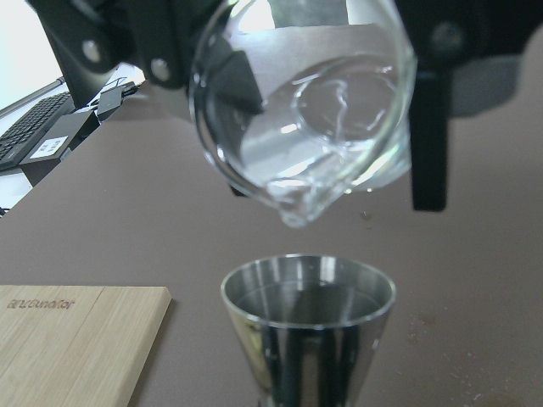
- the camera and the surface at (114, 64) more than 2 inches apart?
[A] Yes
[B] No
- [A] Yes
- the camera and the surface at (224, 232) more than 10 inches apart?
[A] No
[B] Yes
- [B] Yes
- the camera and the steel jigger located at (310, 317) more than 10 inches apart?
[A] Yes
[B] No
- [B] No
- the camera and the surface at (155, 52) more than 2 inches apart?
[A] No
[B] Yes
- [B] Yes
- the camera and the surface at (131, 153) more than 30 inches apart?
[A] No
[B] Yes
- [A] No
- the camera and the surface at (142, 320) more than 6 inches apart?
[A] Yes
[B] No
- [A] Yes
